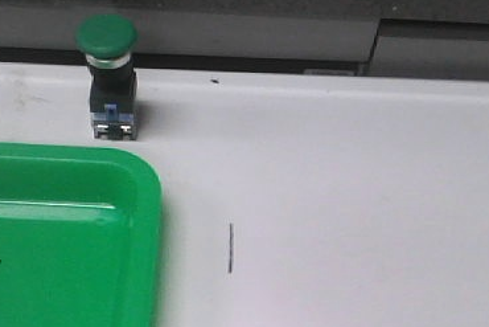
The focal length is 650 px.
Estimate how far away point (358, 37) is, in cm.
47.8
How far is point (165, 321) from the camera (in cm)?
36.5
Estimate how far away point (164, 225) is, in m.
0.405
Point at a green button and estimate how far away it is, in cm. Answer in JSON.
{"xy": [105, 36], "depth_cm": 39.7}
